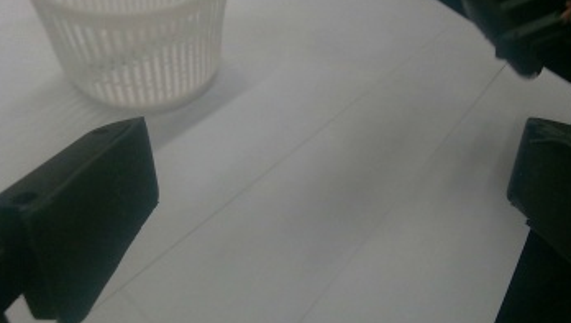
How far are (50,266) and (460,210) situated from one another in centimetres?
31.1

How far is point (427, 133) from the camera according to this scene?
1.147 feet

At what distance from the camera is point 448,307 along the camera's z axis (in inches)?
9.82

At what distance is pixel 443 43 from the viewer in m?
0.453

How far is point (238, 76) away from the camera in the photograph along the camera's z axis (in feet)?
1.106

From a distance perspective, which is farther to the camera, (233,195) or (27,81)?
(27,81)

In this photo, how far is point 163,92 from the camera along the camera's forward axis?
0.914 feet

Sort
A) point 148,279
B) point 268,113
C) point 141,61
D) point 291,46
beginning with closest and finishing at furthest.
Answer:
point 148,279 < point 141,61 < point 268,113 < point 291,46

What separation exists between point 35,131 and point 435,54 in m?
0.419

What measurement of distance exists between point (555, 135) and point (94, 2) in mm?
314

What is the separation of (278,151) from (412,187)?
0.122 metres

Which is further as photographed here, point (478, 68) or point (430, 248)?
point (478, 68)

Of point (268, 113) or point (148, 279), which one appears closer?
point (148, 279)

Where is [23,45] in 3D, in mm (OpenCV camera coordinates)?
(-215, -96, 305)

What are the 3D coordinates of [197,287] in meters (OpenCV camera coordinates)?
(-0.054, 0.078, 0.223)

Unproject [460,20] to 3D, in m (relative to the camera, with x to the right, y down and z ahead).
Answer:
(0.255, -0.206, 0.500)

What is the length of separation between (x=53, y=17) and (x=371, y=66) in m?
0.291

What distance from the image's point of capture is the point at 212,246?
0.787 feet

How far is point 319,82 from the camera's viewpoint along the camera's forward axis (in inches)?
13.98

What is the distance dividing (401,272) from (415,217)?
0.053 metres

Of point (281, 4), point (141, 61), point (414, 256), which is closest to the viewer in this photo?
point (141, 61)

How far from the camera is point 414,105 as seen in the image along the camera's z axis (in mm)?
369

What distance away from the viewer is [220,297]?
0.731 ft
